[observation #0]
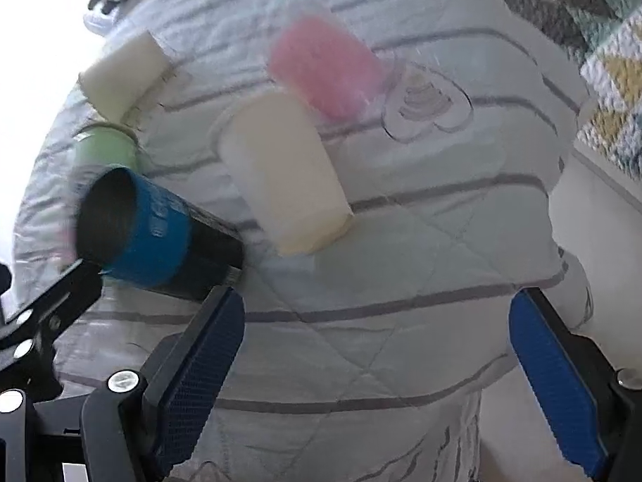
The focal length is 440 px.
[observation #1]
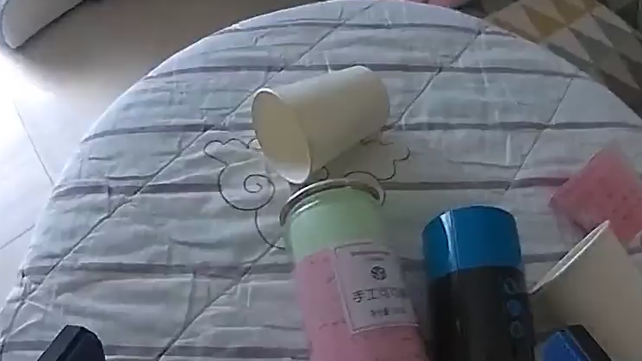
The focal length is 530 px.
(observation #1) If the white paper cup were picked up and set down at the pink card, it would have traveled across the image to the right.
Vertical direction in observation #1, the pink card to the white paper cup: up.
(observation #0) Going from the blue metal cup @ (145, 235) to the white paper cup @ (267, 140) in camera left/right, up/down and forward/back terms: 57 millimetres to the right, 54 millimetres up and 50 millimetres forward.
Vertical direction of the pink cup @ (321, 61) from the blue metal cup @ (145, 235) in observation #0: up
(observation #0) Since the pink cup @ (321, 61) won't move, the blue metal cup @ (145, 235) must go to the right in the image to meet it.
